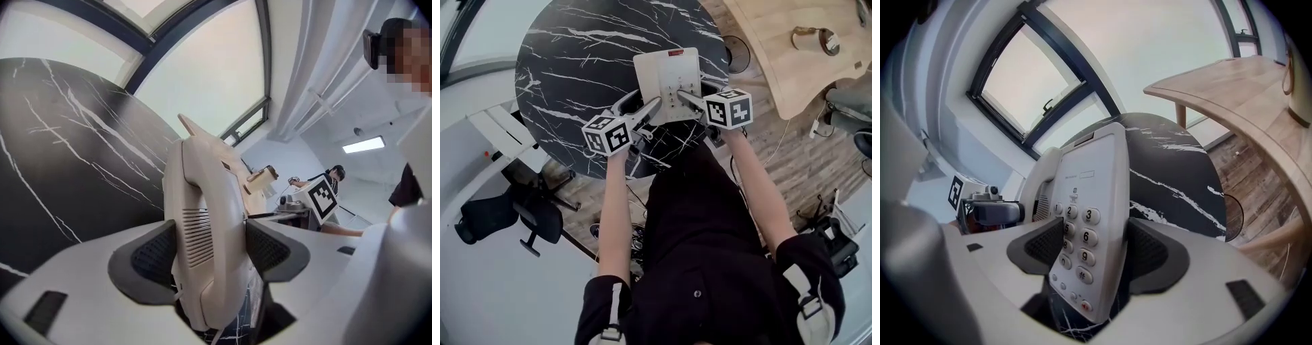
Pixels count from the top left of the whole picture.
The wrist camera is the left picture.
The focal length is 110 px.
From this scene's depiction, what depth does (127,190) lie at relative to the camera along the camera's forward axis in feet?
0.473

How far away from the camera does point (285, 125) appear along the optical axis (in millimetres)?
2422

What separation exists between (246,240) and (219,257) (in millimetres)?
27

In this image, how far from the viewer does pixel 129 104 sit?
0.263 meters

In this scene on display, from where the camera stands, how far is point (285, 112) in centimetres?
193.8

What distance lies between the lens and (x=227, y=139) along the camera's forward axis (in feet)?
7.788

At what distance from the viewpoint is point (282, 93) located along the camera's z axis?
1.236 meters

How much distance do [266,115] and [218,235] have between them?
278.7 centimetres

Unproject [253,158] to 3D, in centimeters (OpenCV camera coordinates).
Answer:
(116.6, -40.1, 340.9)

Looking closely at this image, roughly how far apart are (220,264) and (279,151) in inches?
147.06

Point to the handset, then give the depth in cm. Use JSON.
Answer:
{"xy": [203, 228], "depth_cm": 9.9}

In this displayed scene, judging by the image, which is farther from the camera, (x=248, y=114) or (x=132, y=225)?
(x=248, y=114)

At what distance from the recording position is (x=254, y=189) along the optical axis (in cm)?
60.2

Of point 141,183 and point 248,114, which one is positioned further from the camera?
point 248,114

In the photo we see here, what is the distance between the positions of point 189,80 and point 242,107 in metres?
1.074

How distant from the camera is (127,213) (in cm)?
12.5

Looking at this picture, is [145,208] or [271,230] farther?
[145,208]

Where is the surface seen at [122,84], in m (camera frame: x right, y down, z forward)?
(-0.555, -0.516, 0.434)
